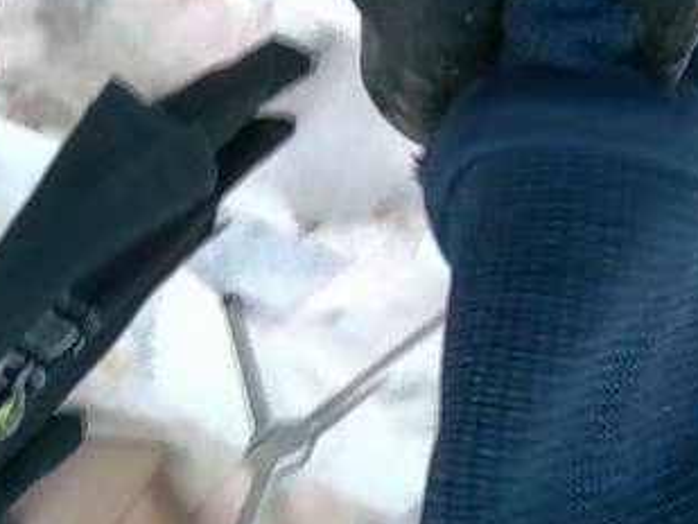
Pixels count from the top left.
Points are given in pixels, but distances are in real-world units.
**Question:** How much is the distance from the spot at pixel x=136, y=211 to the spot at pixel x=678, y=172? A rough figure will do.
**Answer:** About 56 centimeters, straight-line.

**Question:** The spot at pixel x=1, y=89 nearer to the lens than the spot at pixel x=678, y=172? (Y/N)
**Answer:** N

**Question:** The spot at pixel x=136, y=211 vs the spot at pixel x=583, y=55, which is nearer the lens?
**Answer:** Closer: the spot at pixel x=583, y=55

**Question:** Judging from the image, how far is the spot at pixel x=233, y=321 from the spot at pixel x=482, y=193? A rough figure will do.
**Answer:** About 120 centimeters, straight-line.

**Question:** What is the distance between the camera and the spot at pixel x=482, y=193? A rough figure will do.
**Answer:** Estimated at 7 centimeters.

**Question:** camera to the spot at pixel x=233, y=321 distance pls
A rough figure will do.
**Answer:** 126 centimeters.

